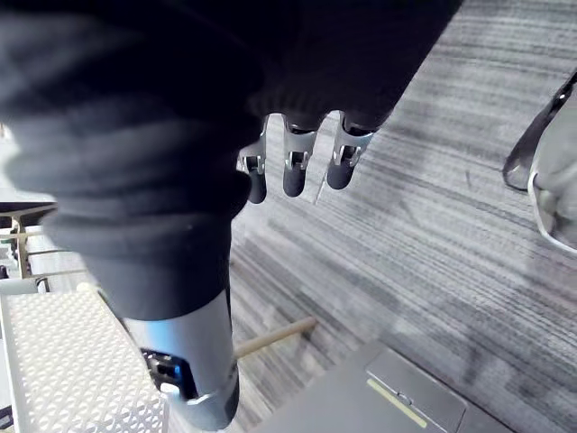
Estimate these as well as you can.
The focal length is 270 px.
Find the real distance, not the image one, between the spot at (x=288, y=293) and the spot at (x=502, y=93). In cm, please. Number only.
58.5
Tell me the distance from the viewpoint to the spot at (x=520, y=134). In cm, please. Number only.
37.6
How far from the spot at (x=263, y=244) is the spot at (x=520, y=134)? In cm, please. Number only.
58.7
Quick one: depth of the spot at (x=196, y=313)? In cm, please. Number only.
6.1
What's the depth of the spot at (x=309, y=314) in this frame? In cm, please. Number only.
67.9
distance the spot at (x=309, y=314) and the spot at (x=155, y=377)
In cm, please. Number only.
64.1
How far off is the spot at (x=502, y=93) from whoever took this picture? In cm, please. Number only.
38.5
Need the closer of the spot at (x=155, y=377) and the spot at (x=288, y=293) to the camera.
spot at (x=155, y=377)
